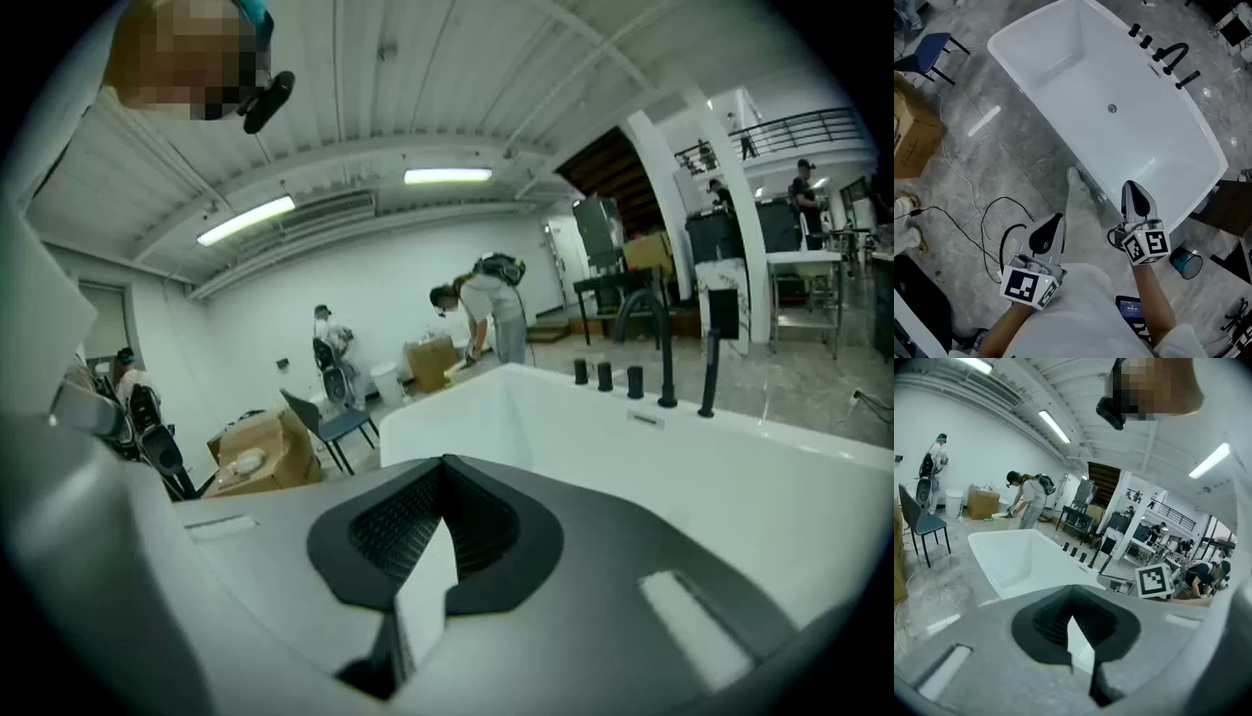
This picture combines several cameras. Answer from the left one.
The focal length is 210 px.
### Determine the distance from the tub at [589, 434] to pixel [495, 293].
135 centimetres

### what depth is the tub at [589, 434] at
Depth: 61 centimetres.

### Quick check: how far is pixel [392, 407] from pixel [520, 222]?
I'd say 454 centimetres.

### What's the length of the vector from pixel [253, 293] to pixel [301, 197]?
It's about 182 centimetres.

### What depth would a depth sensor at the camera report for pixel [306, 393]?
Somewhere near 312 centimetres.

